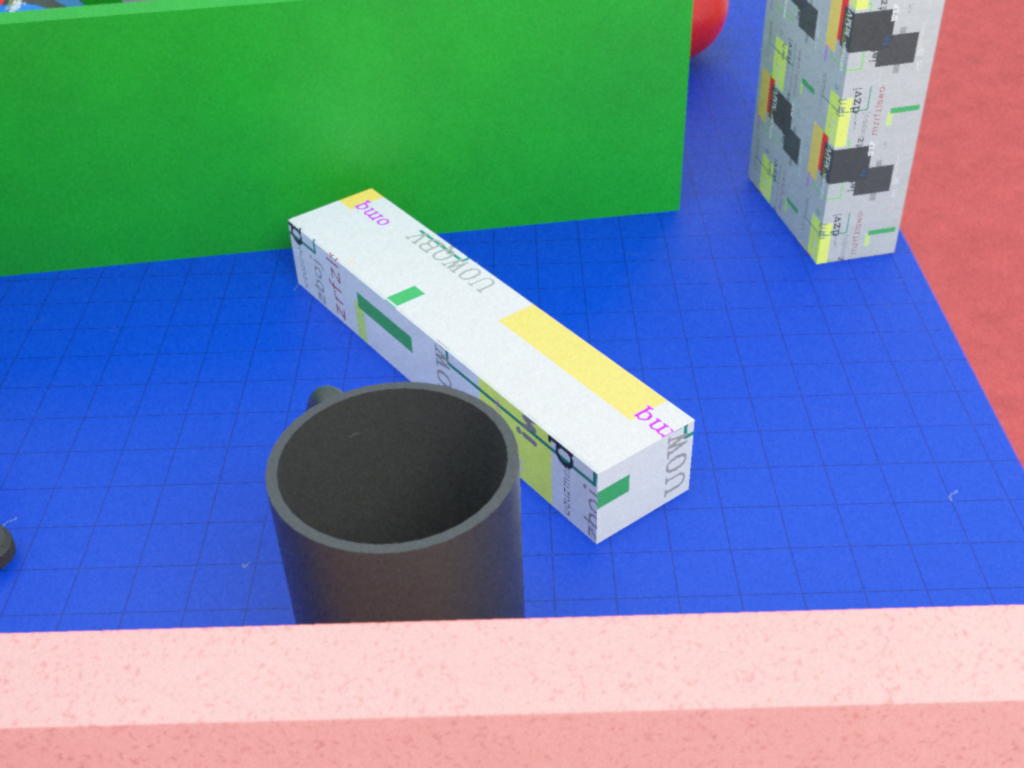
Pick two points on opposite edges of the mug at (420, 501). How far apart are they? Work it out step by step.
True size ≈ 6.4 cm
Endpoints: (270, 507), (520, 498)
Apparent size = √((520 − 270)² + (507 − 498)²) = 250 px
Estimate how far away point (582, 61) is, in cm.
53.4
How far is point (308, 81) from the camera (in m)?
0.522
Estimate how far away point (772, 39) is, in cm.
55.5
